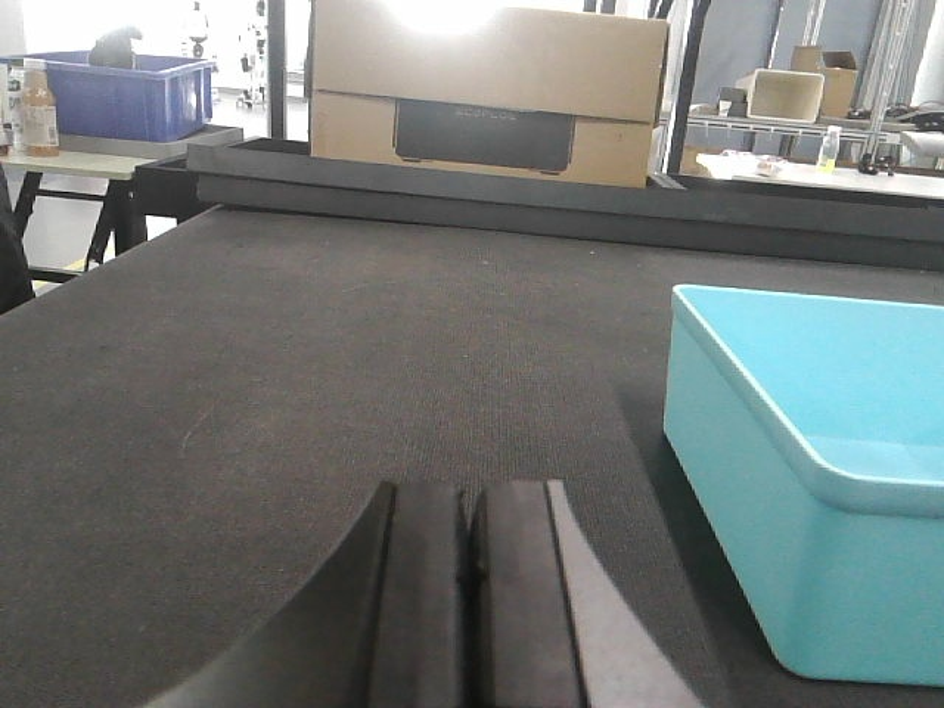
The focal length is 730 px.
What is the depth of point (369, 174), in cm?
97.3
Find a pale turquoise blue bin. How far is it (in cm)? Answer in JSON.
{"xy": [804, 398], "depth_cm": 49.5}
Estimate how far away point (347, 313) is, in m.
0.663
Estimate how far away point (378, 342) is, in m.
0.603
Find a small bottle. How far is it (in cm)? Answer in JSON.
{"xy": [40, 132], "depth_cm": 140.9}
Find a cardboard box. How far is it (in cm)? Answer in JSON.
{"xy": [546, 95], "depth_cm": 96.0}
